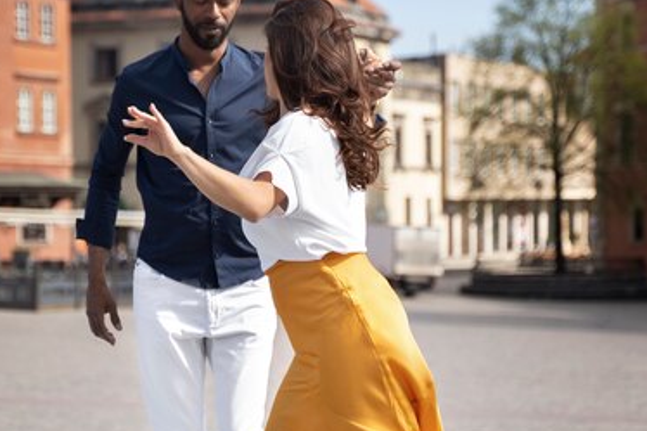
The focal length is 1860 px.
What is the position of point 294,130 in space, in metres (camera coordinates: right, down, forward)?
(-0.08, -0.23, 4.99)

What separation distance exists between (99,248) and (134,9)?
232ft

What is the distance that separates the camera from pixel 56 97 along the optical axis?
70.5 m

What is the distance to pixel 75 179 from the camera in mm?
76792

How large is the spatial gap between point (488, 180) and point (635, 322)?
1755cm

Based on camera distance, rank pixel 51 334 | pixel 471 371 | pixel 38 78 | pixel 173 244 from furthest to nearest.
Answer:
1. pixel 38 78
2. pixel 51 334
3. pixel 471 371
4. pixel 173 244

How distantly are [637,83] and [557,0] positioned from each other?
3.34 meters

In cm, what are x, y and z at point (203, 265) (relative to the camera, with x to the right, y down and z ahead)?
(-39, 16, 608)

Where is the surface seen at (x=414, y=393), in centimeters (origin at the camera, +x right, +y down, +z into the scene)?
(24, 47, 488)

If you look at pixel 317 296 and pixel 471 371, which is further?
pixel 471 371

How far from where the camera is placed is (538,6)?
5263cm

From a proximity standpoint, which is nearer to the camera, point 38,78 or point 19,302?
point 19,302

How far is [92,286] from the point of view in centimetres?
623

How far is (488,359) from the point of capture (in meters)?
25.0

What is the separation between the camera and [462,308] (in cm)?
4330

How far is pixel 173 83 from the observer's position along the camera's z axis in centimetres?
619

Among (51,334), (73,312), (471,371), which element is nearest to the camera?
(471,371)

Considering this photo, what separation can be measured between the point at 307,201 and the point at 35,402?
13.3 meters

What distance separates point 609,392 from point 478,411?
3.16 metres

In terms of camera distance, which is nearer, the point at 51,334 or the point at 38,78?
the point at 51,334

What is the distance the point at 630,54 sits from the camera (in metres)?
53.3

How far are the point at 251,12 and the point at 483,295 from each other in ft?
81.8

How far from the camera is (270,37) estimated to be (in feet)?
16.3
